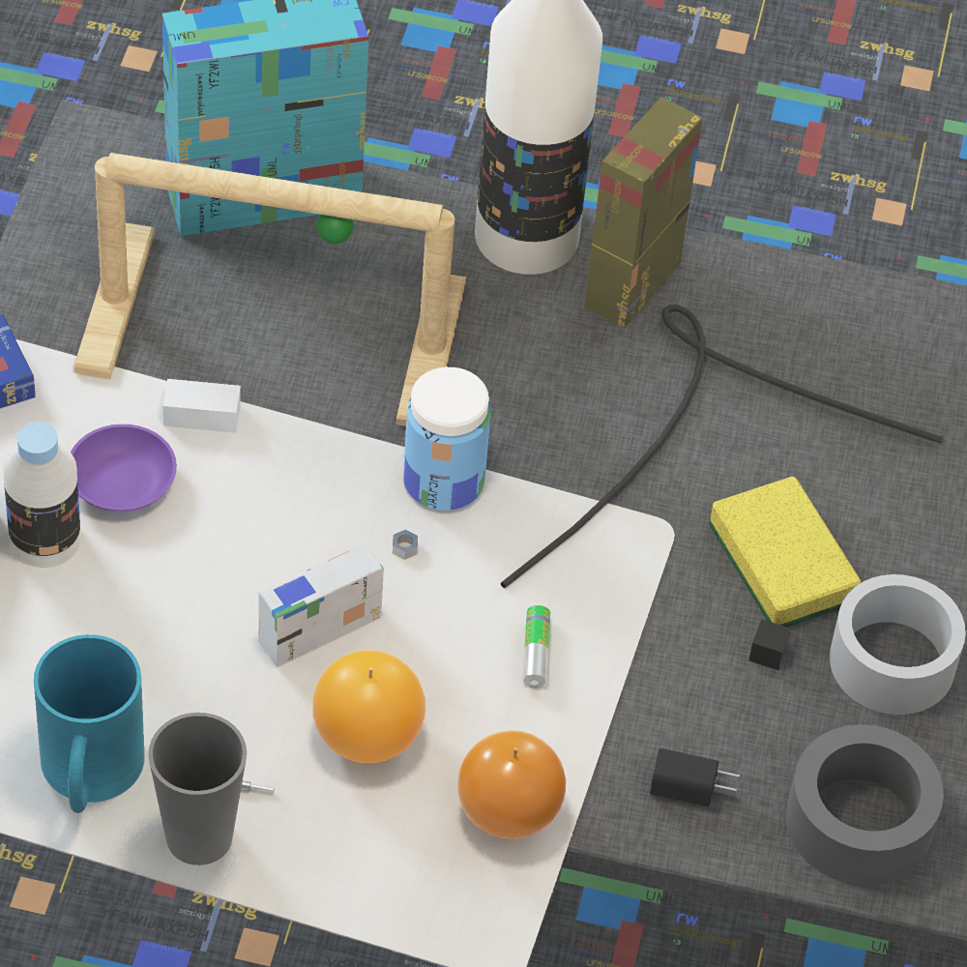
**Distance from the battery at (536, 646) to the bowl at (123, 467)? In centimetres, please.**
36 centimetres

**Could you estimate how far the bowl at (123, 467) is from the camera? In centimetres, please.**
264 centimetres

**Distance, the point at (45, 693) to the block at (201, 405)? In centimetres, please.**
32 centimetres

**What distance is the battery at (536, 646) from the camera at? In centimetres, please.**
254 centimetres

